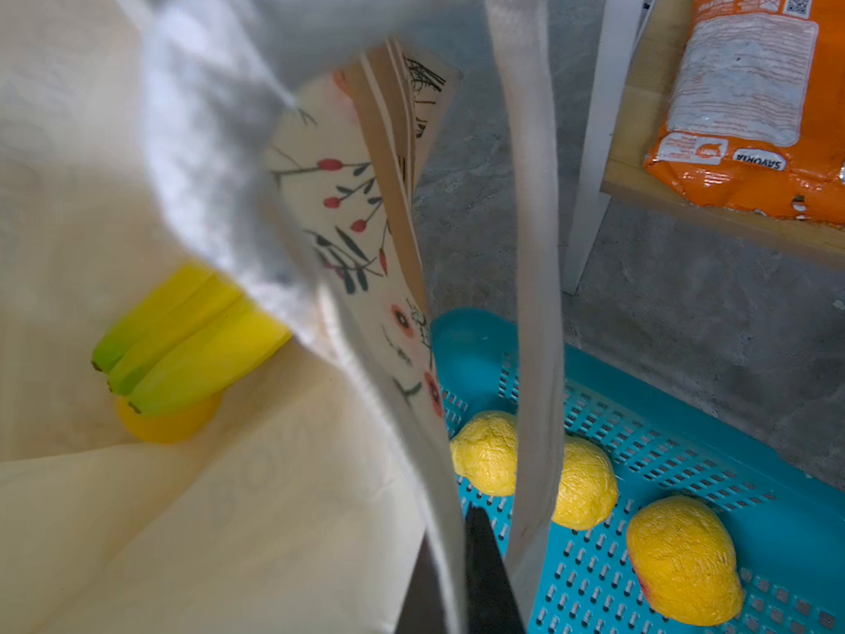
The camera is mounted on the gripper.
Q1. the dull yellow fruit at pixel 676,538 how wide
1. 0.015 metres 2. 0.057 metres 3. 0.036 metres 4. 0.023 metres
A1. 2

Q2. distance camera the lemon at pixel 483,445
1. 0.610 metres 2. 0.283 metres
A2. 2

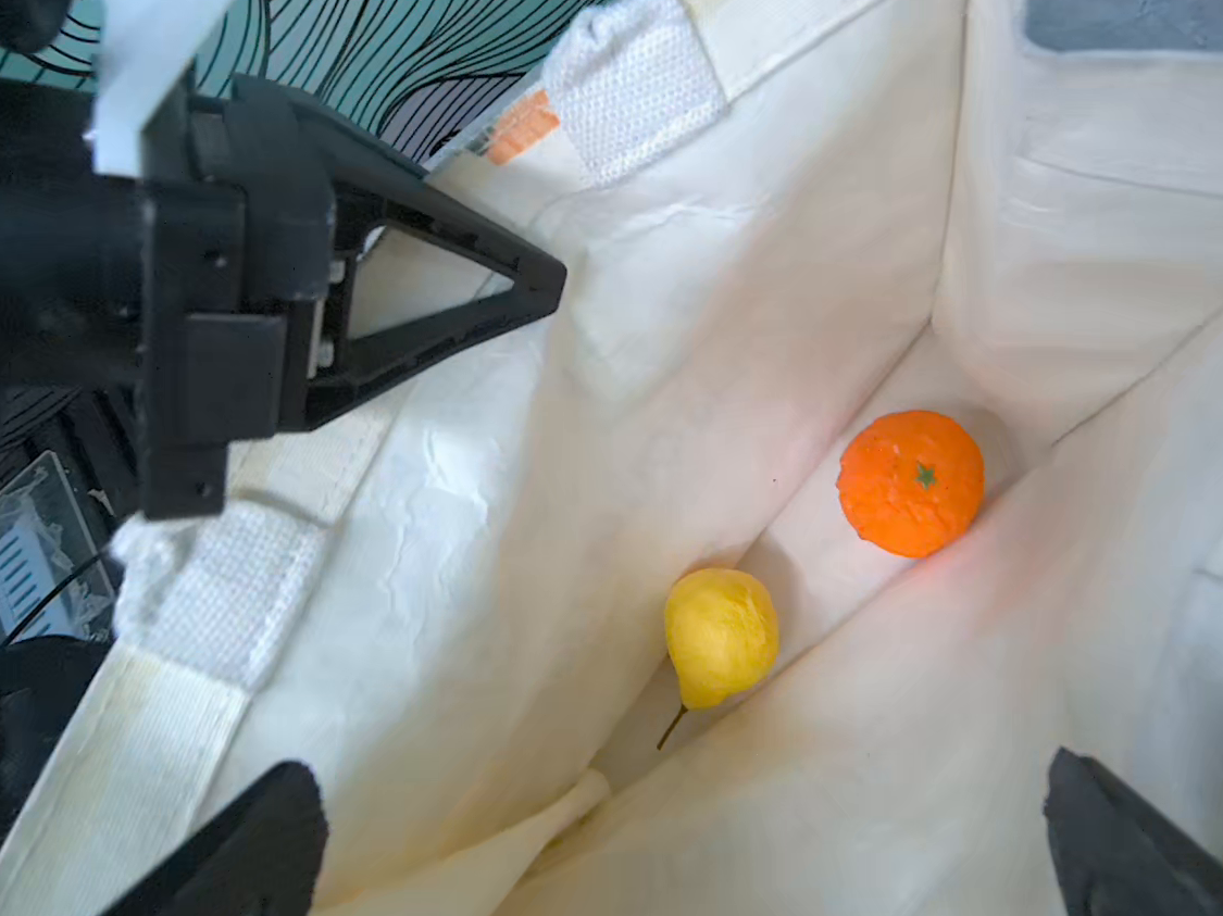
Q3. the rounded orange toy fruit at pixel 912,480 how wide
1. 0.068 metres 2. 0.025 metres 3. 0.015 metres 4. 0.041 metres
A3. 1

Q4. distance camera the dull yellow fruit at pixel 716,612
1. 0.177 metres 2. 1.242 metres 3. 0.339 metres 4. 0.649 metres
A4. 3

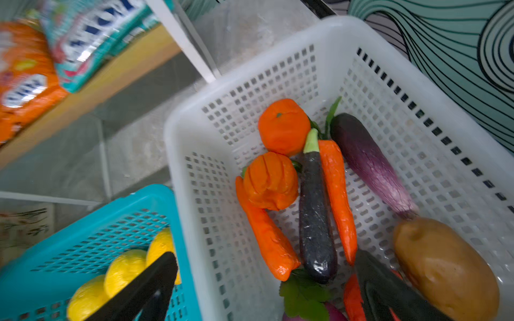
Q5. the eggplant at pixel 318,254 how wide
1. 0.072 metres 2. 0.035 metres
A5. 2

Q6. distance camera the eggplant at pixel 318,254
1. 0.495 metres 2. 0.194 metres 3. 0.122 metres 4. 0.310 metres
A6. 2

